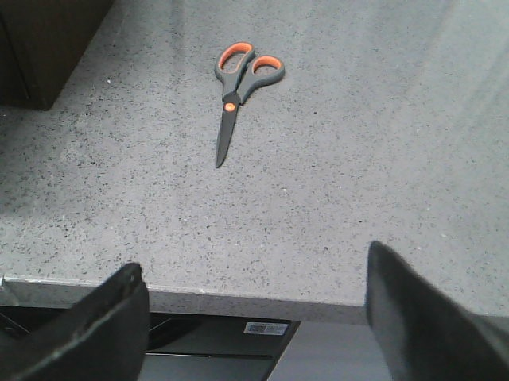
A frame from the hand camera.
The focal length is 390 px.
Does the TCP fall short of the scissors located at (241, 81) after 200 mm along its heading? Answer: yes
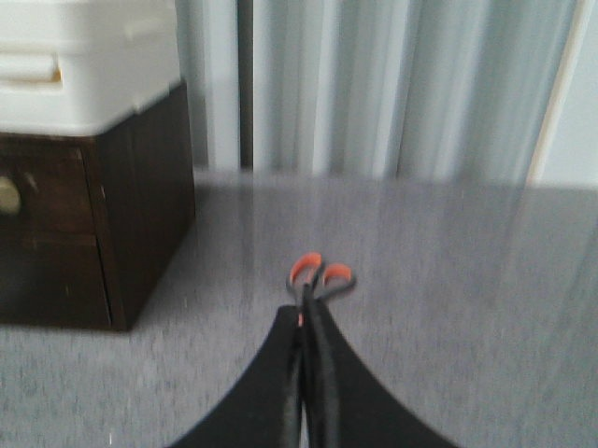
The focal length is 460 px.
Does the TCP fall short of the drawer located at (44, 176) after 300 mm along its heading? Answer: no
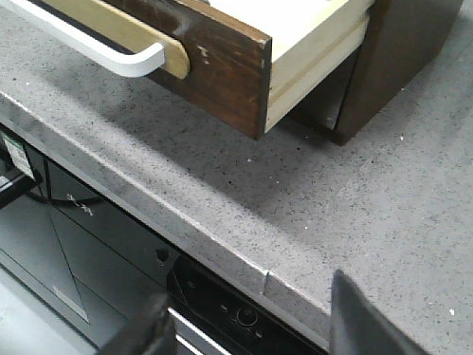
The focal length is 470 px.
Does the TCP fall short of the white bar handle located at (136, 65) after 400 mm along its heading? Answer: no
